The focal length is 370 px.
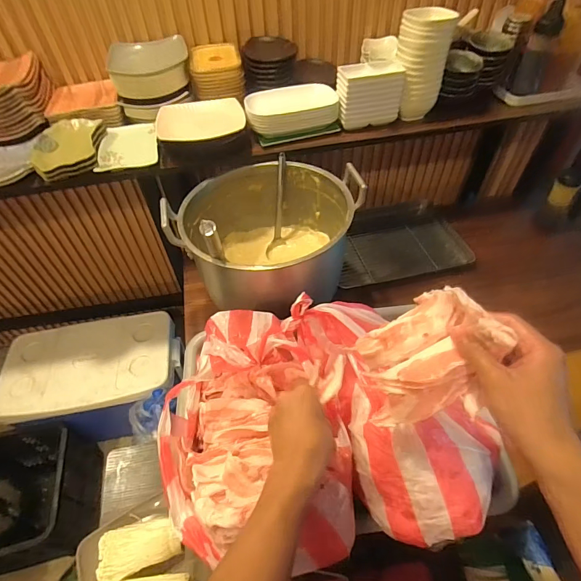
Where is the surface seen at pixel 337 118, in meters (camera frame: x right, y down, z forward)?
(0.116, -0.424, 0.921)

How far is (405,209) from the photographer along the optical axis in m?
1.196

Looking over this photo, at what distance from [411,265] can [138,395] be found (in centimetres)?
97.4

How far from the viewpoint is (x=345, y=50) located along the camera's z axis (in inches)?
44.20

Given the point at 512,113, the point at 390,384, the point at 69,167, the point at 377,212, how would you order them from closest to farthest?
the point at 390,384, the point at 69,167, the point at 512,113, the point at 377,212

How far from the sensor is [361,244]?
1.141m

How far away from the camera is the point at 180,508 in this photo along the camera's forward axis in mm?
459

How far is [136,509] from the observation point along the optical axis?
0.634m

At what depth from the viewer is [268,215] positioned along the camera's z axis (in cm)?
101.7

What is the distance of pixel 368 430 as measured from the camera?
17.32 inches

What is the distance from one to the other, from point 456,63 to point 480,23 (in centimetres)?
32.9

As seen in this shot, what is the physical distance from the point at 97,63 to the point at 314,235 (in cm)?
77.7

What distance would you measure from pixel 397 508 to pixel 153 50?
1.090 metres

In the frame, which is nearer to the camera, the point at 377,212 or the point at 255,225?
the point at 255,225

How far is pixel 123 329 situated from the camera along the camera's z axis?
135.6cm

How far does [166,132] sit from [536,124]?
3.908 feet

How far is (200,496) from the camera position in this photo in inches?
17.26

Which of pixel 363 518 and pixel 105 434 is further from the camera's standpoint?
pixel 105 434

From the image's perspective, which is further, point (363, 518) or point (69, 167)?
point (69, 167)

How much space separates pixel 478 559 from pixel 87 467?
1295 mm

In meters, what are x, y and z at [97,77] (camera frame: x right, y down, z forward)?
(-0.558, -0.611, 1.050)

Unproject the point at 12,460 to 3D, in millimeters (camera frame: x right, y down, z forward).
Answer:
(-971, 595, 1232)

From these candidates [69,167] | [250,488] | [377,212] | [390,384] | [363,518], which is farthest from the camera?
[377,212]
